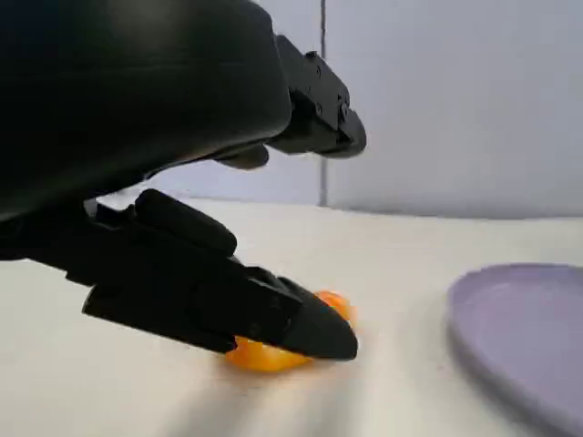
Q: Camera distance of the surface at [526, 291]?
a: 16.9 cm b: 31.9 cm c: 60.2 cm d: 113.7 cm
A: b
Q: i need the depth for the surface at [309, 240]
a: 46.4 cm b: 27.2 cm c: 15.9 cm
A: a
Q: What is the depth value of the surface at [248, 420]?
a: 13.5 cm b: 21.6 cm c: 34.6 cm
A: b
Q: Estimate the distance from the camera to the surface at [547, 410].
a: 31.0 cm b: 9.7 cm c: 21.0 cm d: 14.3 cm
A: c
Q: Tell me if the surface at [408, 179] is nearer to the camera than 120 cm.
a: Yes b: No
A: a
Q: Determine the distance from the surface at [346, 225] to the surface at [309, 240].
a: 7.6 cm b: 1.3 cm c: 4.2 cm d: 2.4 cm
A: a
